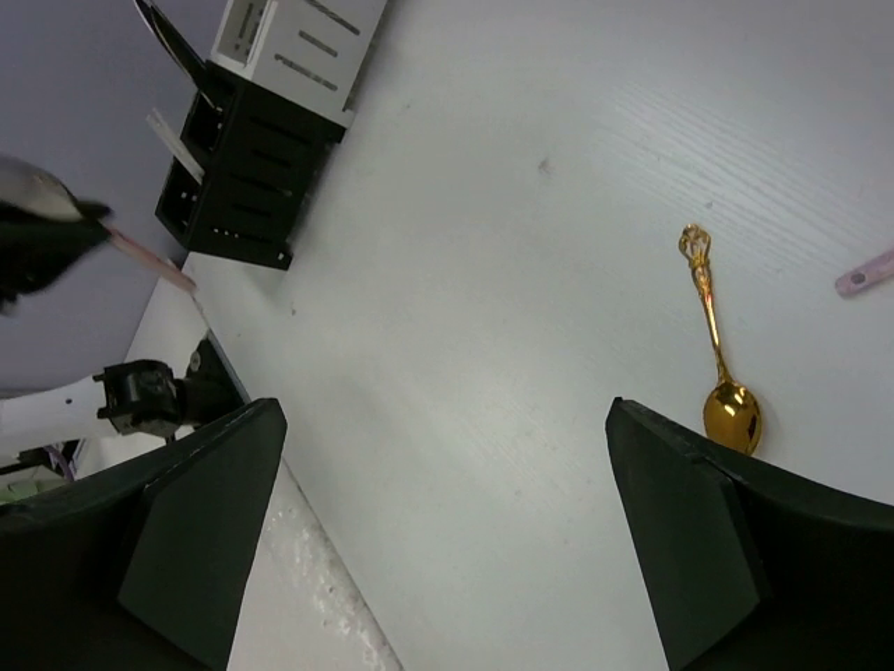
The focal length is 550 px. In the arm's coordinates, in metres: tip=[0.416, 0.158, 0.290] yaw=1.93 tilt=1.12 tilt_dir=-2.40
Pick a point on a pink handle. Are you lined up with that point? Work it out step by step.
Pink handle: pixel (870, 273)
Going straight down, the gripper lands at: (703, 409)
Error right in the image ≈ 0.097 m
Error up in the image ≈ 0.079 m
Image right, in the arm's axes = (cos(yaw), sin(yaw)) = (cos(1.93), sin(1.93)) = (-0.352, 0.936)
Image up, in the arm's axes = (-sin(yaw), cos(yaw)) = (-0.936, -0.352)
Move = error right · image right + error up · image up = 0.097 · (-0.352, 0.936) + 0.079 · (-0.936, -0.352) = (-0.108, 0.063) m
Target = tip + move = (0.416, 0.158) + (-0.108, 0.063) = (0.308, 0.221) m
Length of the move = √((-0.108)² + 0.063²) = 0.125 m
Lined up (within 0.02 m)? 0.125 ≥ 0.02, so no
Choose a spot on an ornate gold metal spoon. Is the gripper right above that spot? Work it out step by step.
Ornate gold metal spoon: pixel (734, 425)
Going straight down, the gripper lands at: (703, 409)
Error right in the image ≈ 0.021 m
Error up in the image ≈ -0.010 m
Image right, in the arm's axes = (cos(yaw), sin(yaw)) = (cos(1.93), sin(1.93)) = (-0.352, 0.936)
Image up, in the arm's axes = (-sin(yaw), cos(yaw)) = (-0.936, -0.352)
Move = error right · image right + error up · image up = 0.021 · (-0.352, 0.936) + (-0.010) · (-0.936, -0.352) = (0.002, 0.023) m
Target = tip + move = (0.416, 0.158) + (0.002, 0.023) = (0.418, 0.181) m
Length of the move = √(0.002² + 0.023²) = 0.023 m
Lined up (within 0.02 m)? 0.023 ≥ 0.02, so no
